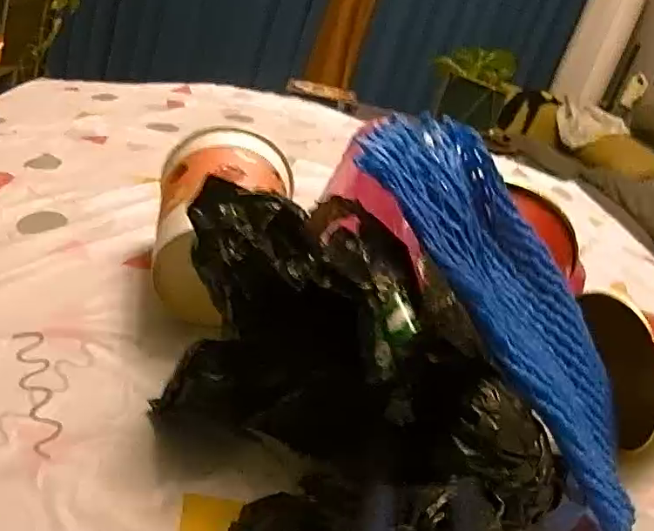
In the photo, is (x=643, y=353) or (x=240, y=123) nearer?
(x=643, y=353)

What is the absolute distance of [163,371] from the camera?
202 mm

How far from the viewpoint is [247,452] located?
0.177 meters

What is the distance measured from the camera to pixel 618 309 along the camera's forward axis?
0.699ft

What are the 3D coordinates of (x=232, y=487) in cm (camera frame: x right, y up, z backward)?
(-3.3, -7.1, -16.2)

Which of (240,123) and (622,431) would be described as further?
(240,123)

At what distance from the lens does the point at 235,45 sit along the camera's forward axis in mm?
2991

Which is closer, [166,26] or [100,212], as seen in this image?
[100,212]

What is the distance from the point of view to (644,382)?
199 millimetres

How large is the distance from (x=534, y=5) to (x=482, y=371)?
3.614 meters

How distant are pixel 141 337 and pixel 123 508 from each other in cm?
8.6

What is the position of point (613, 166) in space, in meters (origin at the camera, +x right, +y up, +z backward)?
(1.335, 0.527, -2.267)

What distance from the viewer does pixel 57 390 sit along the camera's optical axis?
0.590 feet

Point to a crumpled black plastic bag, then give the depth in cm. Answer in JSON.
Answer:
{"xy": [341, 343], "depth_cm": 14.3}

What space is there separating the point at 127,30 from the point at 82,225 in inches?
122.97

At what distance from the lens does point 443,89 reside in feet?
4.745

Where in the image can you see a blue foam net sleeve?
(507, 299)

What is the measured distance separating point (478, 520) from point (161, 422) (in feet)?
0.413

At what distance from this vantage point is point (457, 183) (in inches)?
6.53
